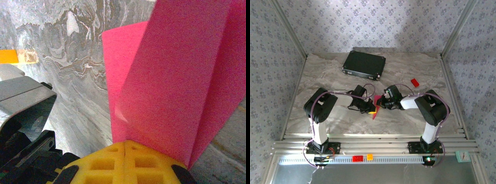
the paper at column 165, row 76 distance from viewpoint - 57 mm
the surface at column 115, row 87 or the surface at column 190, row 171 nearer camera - the surface at column 190, row 171
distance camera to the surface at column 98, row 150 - 131 mm
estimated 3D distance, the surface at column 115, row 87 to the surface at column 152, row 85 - 32 mm
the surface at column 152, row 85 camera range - 61 mm
